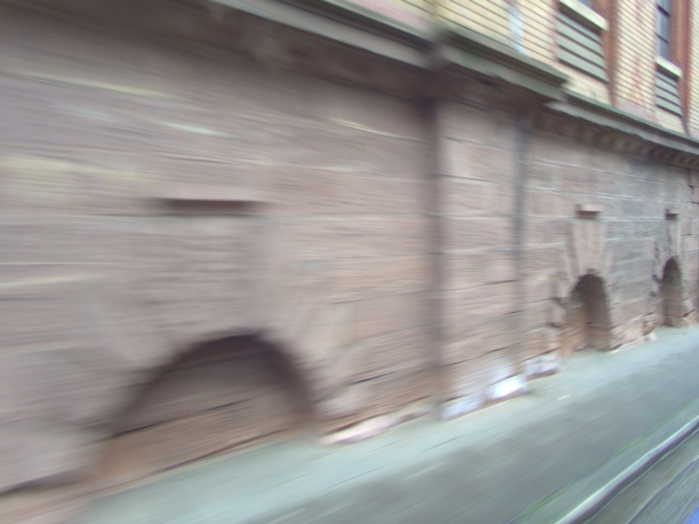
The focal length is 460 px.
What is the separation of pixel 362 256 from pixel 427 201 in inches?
31.9

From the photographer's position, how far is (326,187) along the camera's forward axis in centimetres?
311

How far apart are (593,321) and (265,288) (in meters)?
5.44

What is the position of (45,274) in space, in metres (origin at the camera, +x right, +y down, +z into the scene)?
(-1.39, 0.05, 2.14)

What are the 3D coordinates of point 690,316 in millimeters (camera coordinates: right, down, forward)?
(6337, 976, 8254)

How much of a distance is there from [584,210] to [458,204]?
2.67m

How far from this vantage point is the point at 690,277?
817 centimetres

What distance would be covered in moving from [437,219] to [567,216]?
233 centimetres

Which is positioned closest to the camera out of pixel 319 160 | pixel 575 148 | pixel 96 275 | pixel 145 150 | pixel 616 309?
pixel 96 275

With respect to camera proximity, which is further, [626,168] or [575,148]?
[626,168]

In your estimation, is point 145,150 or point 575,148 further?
point 575,148

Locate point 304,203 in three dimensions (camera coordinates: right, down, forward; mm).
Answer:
(-295, -374, 3015)

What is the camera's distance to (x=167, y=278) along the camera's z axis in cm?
243

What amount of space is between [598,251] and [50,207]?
5806 mm

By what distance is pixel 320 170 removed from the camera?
10.1 ft

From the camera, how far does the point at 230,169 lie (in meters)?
2.69

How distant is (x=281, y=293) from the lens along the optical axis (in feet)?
9.19

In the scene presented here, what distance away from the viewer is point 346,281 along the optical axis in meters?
3.22

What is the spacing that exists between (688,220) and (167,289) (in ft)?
30.0

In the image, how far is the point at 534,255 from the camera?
4807 mm

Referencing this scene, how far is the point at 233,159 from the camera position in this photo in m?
2.69

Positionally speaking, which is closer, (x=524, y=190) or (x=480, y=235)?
(x=480, y=235)

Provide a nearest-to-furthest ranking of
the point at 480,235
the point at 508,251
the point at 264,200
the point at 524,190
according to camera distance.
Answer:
the point at 264,200 → the point at 480,235 → the point at 508,251 → the point at 524,190
